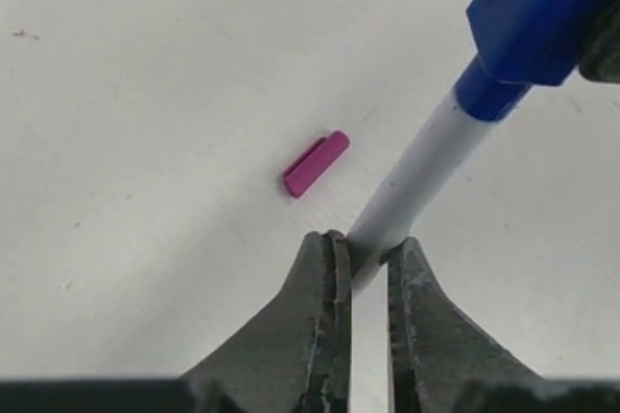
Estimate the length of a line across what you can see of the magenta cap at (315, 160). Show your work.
Physical span ≈ 4.1 cm
Edge pixels: (286, 189), (343, 133)
Span in pixels = √((343 − 286)² + (189 − 133)²) = 80 px
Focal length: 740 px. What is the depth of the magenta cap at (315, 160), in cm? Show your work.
Depth = focal length × physical span ÷ span in pixels = 740 × 4.1 ÷ 80 = 37.9 cm
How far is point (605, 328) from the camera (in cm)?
40.8
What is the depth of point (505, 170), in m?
0.416
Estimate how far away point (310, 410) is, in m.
0.065
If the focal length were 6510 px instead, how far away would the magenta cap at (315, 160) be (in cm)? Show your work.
Depth = focal length × physical span ÷ span in pixels = 6510 × 4.1 ÷ 80 = 333.6 cm
